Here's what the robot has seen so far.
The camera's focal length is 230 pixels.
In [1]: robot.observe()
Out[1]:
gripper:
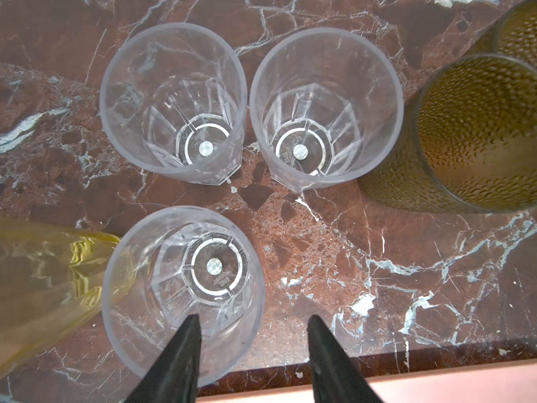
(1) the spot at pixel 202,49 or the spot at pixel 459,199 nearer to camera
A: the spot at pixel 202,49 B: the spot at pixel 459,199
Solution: B
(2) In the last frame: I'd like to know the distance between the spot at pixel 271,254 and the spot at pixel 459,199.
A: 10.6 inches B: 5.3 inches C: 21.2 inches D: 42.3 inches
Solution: B
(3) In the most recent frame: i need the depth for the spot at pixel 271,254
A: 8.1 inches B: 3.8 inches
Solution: A
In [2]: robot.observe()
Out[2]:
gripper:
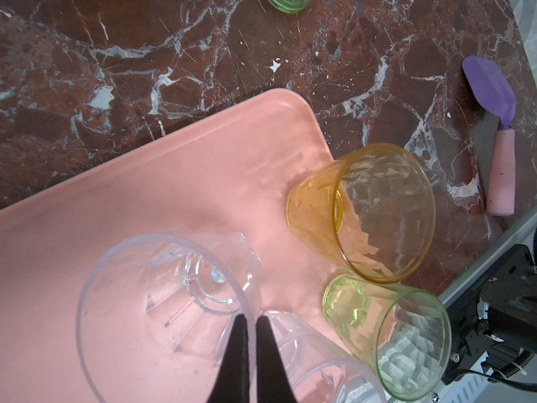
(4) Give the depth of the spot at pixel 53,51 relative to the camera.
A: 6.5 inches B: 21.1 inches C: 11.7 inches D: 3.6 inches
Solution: A
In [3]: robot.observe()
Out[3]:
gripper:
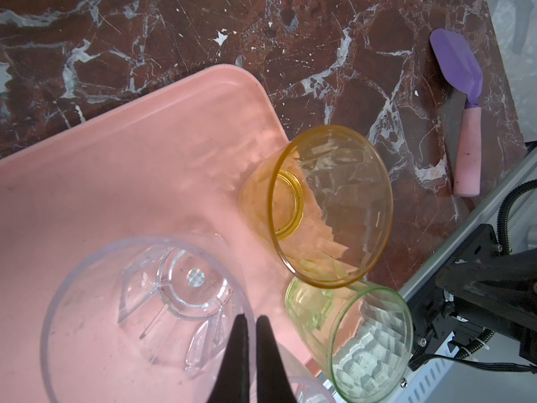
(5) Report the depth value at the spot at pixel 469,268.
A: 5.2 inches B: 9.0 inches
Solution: A
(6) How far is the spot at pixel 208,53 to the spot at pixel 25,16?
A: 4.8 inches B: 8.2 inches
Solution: A
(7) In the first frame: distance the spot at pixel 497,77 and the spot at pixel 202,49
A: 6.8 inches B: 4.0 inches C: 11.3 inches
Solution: A
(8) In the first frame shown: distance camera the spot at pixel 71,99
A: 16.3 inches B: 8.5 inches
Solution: B
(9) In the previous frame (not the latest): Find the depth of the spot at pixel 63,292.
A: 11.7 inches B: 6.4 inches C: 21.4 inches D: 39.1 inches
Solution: B
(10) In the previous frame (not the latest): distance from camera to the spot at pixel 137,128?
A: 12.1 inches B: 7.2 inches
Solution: B
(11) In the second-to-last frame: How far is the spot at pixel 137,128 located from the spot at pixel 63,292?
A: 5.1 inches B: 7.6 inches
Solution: A
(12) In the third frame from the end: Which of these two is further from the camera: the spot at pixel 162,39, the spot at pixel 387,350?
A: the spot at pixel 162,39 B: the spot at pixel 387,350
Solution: B
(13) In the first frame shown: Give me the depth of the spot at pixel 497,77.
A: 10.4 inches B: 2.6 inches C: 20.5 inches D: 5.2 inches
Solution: D
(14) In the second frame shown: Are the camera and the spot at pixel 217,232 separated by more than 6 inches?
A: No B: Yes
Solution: B
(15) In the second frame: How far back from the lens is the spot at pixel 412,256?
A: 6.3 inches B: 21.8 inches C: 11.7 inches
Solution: A
